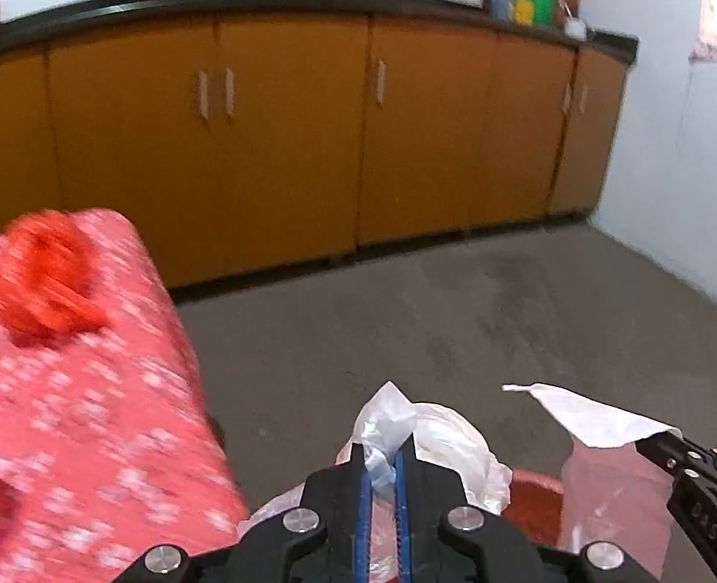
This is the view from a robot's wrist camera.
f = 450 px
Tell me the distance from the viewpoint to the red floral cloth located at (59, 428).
Approximately 18.7cm.
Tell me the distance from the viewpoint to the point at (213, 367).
Approximately 95.8cm.
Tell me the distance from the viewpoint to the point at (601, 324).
Approximately 115.1cm.
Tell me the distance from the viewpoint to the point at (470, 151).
Approximately 129.7cm.
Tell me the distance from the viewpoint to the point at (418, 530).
Approximately 7.3cm.
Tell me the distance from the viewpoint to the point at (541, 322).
Approximately 114.7cm.
